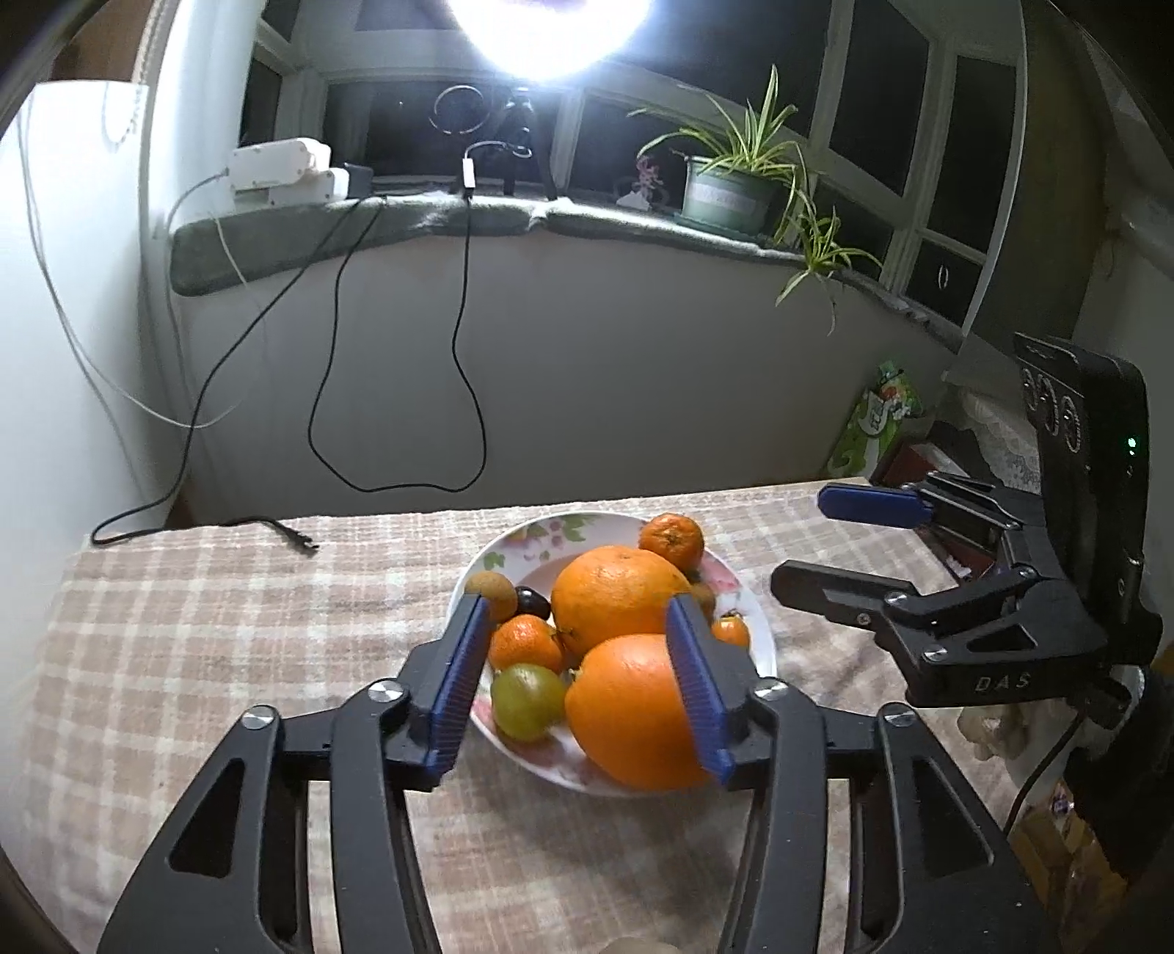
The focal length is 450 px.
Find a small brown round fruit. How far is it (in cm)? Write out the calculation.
Position in the image: (503, 604)
Edge pixels: (475, 573), (514, 614)
Size in the image = √((514 − 475)² + (614 − 573)²) = 57 px
Actual size ≈ 2.9 cm
Depth = focal length × actual size ÷ size in the image = 450 × 2.9 ÷ 57 = 22.9 cm
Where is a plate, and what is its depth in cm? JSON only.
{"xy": [532, 555], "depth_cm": 26.9}
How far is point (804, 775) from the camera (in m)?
0.05
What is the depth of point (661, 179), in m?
1.04
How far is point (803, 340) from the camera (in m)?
0.67
